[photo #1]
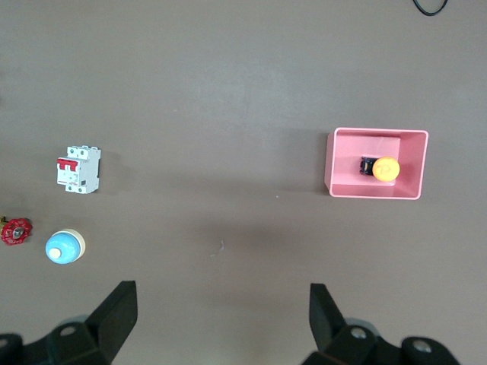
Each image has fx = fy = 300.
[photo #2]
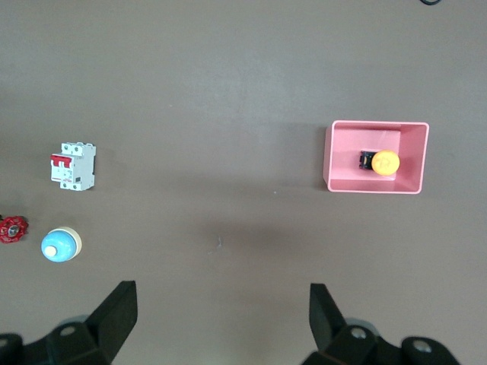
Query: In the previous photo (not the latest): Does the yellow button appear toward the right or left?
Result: right
